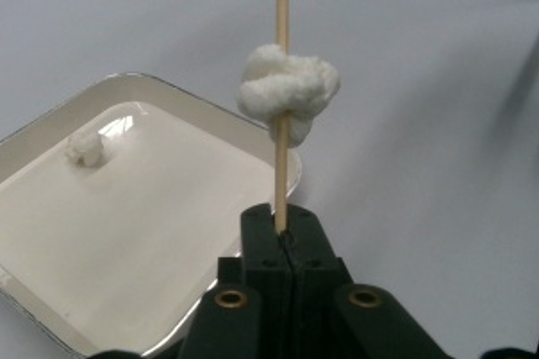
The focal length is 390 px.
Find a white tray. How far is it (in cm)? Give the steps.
Position in the image: (97, 242)
Endpoints: (17, 307), (194, 96)
Size in pixels = sqrt((194 - 17)**2 + (307 - 96)**2) = 275 px
Real size ~ 15.2 cm
Distance = focal length * real size / size in pixels = 390 * 15.2 / 275 = 21.6 cm
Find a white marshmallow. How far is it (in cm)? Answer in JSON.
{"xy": [291, 84], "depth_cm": 8.6}
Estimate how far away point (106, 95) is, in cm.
25.4
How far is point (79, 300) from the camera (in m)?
0.178
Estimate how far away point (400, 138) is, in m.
0.247
